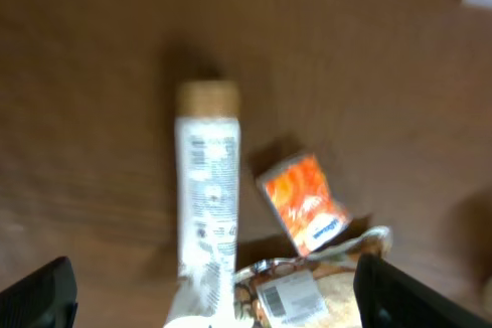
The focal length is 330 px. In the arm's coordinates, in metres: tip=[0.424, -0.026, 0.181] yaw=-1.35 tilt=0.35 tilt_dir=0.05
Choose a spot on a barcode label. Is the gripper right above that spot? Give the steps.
Barcode label: at (293, 303)
Spot straight below the gripper: (203, 180)
Error right in the image ~ 0.074 m
Error up in the image ~ -0.105 m
Image right, in the arm's axes = (cos(yaw), sin(yaw)) = (cos(-1.35), sin(-1.35)) = (0.219, -0.976)
Image up, in the arm's axes = (-sin(yaw), cos(yaw)) = (0.976, 0.219)
Move = error right * image right + error up * image up = 0.074 * (0.219, -0.976) + (-0.105) * (0.976, 0.219) = (-0.086, -0.095) m
New position = tip + move = (0.424, -0.026) + (-0.086, -0.095) = (0.338, -0.121) m
Length of the move = sqrt((-0.086)**2 + (-0.095)**2) = 0.128 m
Lined up (within 0.02 m)? 0.128 >= 0.02, so no
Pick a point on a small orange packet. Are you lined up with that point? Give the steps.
Small orange packet: at (293, 185)
Spot straight below the gripper: (203, 180)
Error right in the image ~ 0.074 m
Error up in the image ~ -0.008 m
Image right, in the arm's axes = (cos(yaw), sin(yaw)) = (cos(-1.35), sin(-1.35)) = (0.219, -0.976)
Image up, in the arm's axes = (-sin(yaw), cos(yaw)) = (0.976, 0.219)
Move = error right * image right + error up * image up = 0.074 * (0.219, -0.976) + (-0.008) * (0.976, 0.219) = (0.008, -0.074) m
New position = tip + move = (0.424, -0.026) + (0.008, -0.074) = (0.432, -0.100) m
Length of the move = sqrt(0.008**2 + (-0.074)**2) = 0.074 m
Lined up (within 0.02 m)? 0.074 >= 0.02, so no
